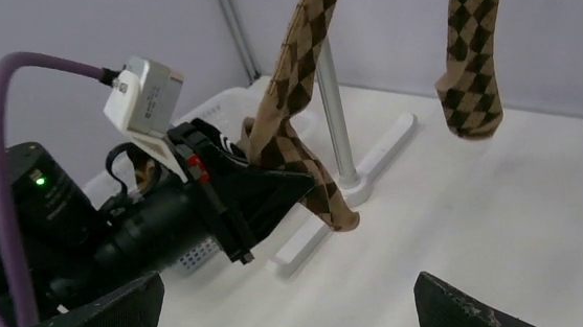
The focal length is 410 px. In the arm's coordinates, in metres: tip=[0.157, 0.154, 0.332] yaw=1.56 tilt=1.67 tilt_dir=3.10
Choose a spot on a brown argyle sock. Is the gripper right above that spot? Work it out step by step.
Brown argyle sock: pixel (468, 91)
Spot straight below the gripper: below the picture
Gap right in the picture ≈ 0.160 m
Gap up in the picture ≈ 0.310 m
Picture right, in the arm's axes = (cos(yaw), sin(yaw)) = (cos(1.56), sin(1.56)) = (0.011, 1.000)
Picture up, in the arm's axes = (-sin(yaw), cos(yaw)) = (-1.000, 0.011)
Move = gap right · picture right + gap up · picture up = 0.160 · (0.011, 1.000) + 0.310 · (-1.000, 0.011) = (-0.308, 0.163) m
Target = tip + move = (0.157, 0.154) + (-0.308, 0.163) = (-0.151, 0.317) m
Distance to move = √((-0.308)² + 0.163²) = 0.348 m
Lined up (within 0.02 m)? 0.348 ≥ 0.02, so no
